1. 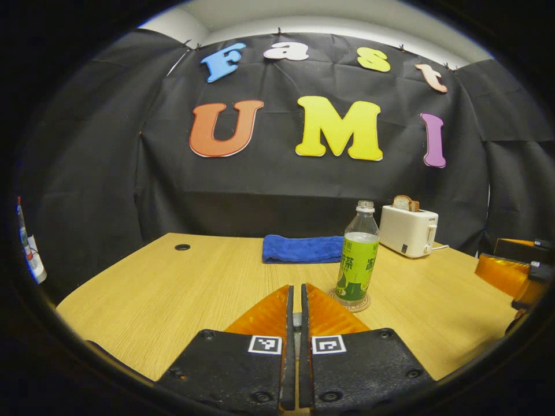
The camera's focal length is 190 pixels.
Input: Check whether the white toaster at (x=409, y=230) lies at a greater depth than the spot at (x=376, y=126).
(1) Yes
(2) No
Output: 2
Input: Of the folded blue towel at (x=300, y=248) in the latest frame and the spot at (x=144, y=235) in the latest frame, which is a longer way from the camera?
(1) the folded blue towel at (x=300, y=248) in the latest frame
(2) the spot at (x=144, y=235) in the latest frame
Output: 2
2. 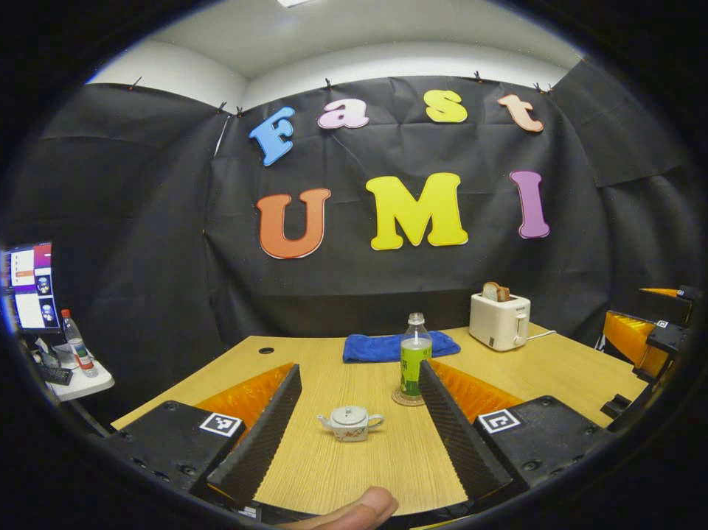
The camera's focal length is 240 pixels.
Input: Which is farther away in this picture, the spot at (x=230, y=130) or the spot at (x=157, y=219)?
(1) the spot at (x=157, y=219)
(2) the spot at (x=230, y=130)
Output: 2
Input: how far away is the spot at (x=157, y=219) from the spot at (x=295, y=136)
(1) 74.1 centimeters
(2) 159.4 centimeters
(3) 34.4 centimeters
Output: 1
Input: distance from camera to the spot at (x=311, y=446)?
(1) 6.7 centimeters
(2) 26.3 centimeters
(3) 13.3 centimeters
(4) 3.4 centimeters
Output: 2
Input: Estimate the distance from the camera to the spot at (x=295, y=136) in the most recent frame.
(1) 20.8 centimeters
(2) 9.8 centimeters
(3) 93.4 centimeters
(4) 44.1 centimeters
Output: 3
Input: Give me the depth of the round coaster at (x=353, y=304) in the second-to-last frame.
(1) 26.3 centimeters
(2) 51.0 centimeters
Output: 1
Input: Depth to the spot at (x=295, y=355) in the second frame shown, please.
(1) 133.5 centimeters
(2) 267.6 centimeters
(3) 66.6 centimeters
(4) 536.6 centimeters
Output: 3
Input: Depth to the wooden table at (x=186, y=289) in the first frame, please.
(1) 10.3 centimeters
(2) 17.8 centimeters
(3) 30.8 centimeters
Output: 3
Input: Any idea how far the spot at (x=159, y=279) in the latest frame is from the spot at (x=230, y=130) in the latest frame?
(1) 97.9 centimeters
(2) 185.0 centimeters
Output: 1
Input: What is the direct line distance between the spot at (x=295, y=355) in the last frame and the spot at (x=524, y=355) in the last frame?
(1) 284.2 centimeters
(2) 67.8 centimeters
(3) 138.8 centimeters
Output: 2
